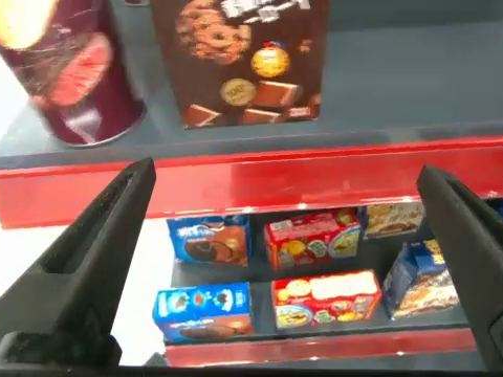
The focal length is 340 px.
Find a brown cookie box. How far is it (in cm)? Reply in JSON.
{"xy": [243, 58], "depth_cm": 18.2}
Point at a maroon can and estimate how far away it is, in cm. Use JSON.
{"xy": [75, 73], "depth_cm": 18.5}
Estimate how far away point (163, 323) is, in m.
0.452
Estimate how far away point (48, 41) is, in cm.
17.1
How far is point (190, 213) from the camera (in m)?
0.222
